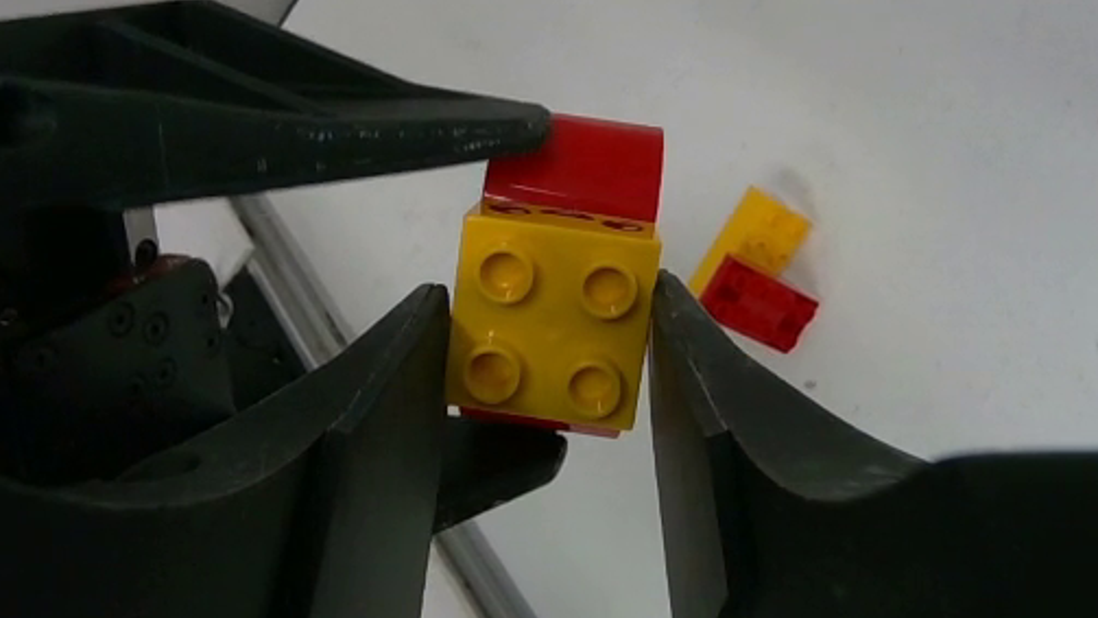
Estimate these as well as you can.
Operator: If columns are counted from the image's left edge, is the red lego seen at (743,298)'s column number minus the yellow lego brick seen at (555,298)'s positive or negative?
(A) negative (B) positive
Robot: (B)
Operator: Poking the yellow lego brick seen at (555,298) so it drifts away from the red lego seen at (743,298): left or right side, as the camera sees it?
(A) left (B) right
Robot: (B)
